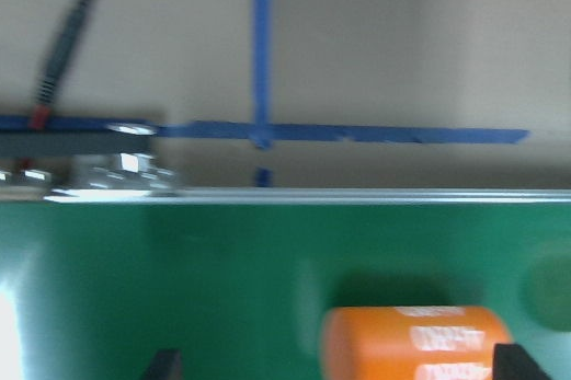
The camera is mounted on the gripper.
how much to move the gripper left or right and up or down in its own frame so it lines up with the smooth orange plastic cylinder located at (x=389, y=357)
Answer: 32 mm to the right; 37 mm down
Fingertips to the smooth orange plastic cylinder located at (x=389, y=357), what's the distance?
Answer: 90 mm
